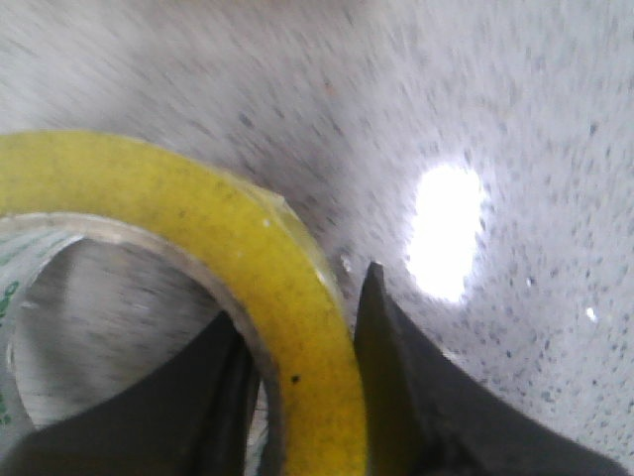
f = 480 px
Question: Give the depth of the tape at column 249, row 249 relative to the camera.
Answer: I'd estimate 9 cm.

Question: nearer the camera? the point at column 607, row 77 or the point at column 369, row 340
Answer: The point at column 369, row 340 is closer to the camera.

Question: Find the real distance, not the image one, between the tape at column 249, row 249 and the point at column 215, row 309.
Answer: Approximately 8 cm.

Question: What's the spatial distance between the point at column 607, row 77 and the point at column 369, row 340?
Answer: ~12 cm

